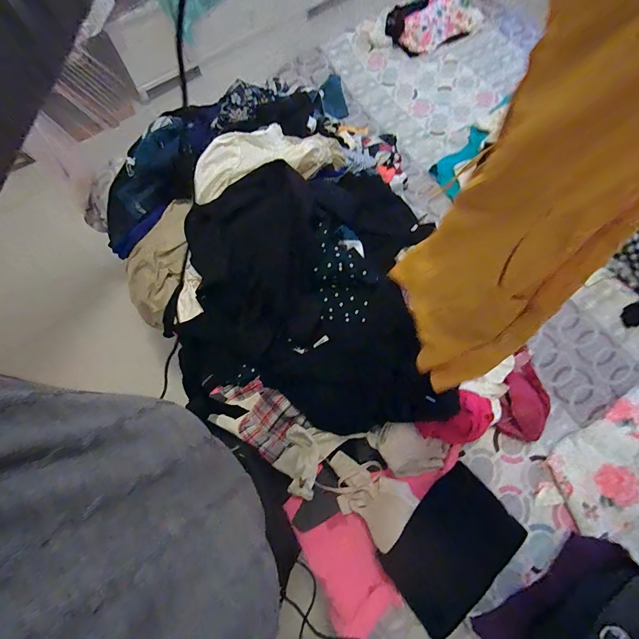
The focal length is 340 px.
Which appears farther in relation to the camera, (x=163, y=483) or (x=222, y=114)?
(x=222, y=114)

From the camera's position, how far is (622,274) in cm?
98.8

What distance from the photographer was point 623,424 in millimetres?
851

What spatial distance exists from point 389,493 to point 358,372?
0.288m

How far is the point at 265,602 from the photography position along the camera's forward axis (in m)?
0.218

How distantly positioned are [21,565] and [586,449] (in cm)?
105.4

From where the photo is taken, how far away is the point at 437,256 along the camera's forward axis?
26.91 inches

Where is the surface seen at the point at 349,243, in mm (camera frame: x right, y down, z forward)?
(78, -201, 884)

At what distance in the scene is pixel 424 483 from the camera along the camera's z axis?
0.812 m

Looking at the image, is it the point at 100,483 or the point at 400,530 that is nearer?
the point at 100,483

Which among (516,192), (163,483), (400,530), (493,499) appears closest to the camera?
(163,483)

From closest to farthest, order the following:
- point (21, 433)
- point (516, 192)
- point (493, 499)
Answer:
1. point (21, 433)
2. point (516, 192)
3. point (493, 499)

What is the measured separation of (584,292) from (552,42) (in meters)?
0.849

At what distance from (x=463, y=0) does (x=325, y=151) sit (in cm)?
108.8

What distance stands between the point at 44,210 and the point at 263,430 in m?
1.390

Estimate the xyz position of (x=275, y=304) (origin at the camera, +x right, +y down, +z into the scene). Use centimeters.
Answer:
(-11.7, -4.2, 88.1)

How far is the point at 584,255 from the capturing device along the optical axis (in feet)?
1.272

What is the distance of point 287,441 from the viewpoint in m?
0.850

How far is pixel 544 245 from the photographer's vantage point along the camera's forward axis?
39.9 cm

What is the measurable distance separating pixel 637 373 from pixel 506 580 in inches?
24.76

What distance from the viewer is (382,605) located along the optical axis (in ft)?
2.438

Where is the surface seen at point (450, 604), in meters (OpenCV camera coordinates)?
(0.283, 0.618, 0.747)

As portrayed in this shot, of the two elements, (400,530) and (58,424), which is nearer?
(58,424)
